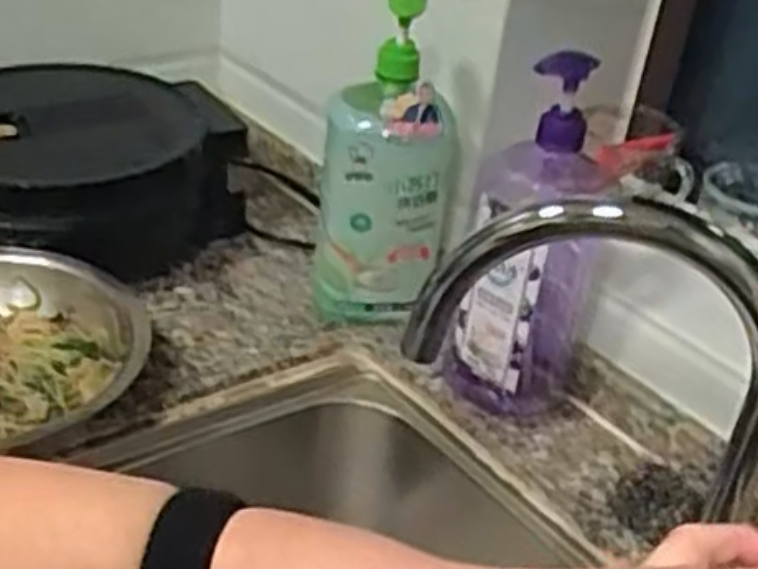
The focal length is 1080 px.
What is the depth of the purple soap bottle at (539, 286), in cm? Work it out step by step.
Endpoints: (573, 50), (502, 415)
Physical size ≈ 29.6 cm
Apparent size = √((573 - 502)² + (415 - 50)²) = 372 px
Distance = focal length × physical size / apparent size = 1080 × 29.6 / 372 = 85.9 cm
